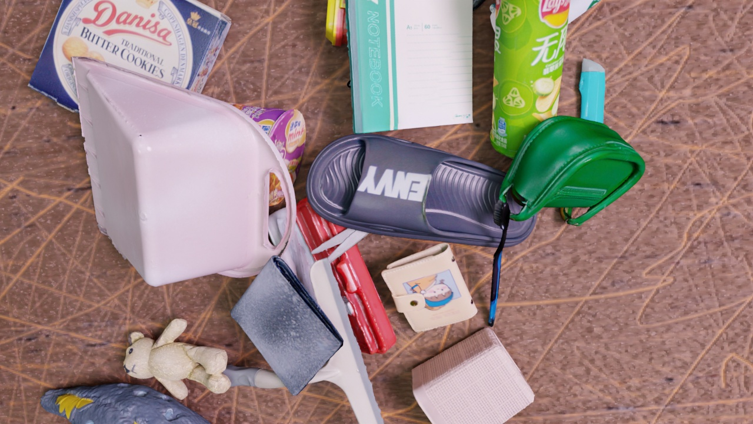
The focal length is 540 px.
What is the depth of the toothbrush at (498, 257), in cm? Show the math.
Edges: (502, 201), (493, 325)
True size parallel to the image plane ≈ 13.9 cm
Size in the image = √((502 - 493)² + (325 - 201)²) = 124 px
Depth = focal length × true size / size in the image = 540 × 13.9 / 124 = 60.5 cm
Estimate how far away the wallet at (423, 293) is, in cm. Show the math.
Edges: (413, 253), (445, 326)
True size parallel to the image plane ≈ 9.2 cm
Size in the image = √((445 - 413)² + (326 - 253)²) = 80 px
Depth = focal length × true size / size in the image = 540 × 9.2 / 80 = 62.1 cm
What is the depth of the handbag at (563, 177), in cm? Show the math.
Edges: (506, 172), (644, 172)
True size parallel to the image plane ≈ 14.4 cm
Size in the image = 644 - 506 = 138 px
Depth = focal length × true size / size in the image = 540 × 14.4 / 138 = 56.3 cm
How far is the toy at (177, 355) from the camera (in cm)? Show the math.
Edges: (128, 335), (231, 384)
True size parallel to the image plane ≈ 13.8 cm
Size in the image = √((231 - 128)² + (384 - 335)²) = 114 px
Depth = focal length × true size / size in the image = 540 × 13.8 / 114 = 65.4 cm
